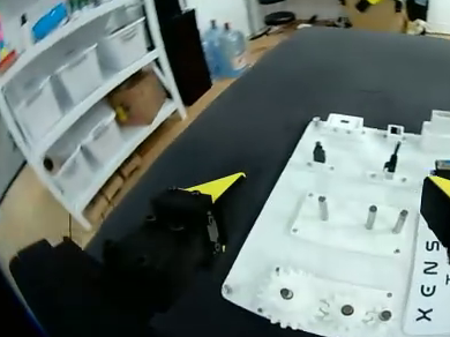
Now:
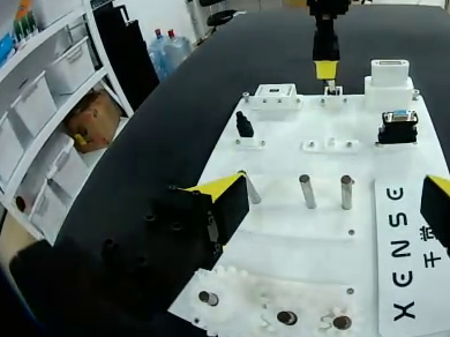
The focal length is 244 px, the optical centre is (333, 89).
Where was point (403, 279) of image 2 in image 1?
[428, 291]
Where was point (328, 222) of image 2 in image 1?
[380, 241]
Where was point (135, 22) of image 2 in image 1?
[192, 10]
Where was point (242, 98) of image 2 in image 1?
[312, 121]
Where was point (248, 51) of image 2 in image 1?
[316, 71]
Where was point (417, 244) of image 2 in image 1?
[443, 266]
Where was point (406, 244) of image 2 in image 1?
[435, 265]
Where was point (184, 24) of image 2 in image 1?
[239, 18]
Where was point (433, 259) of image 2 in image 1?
out of view
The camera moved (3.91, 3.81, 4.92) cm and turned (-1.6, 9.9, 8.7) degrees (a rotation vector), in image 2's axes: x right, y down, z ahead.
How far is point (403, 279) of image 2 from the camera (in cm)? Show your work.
In image 1: (428, 291)
Lens distortion: too large to triangulate
Depth by eye ≈ 13.1 cm
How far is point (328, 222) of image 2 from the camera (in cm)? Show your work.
In image 1: (380, 241)
Lens distortion: too large to triangulate
Depth by eye ≈ 17.9 cm
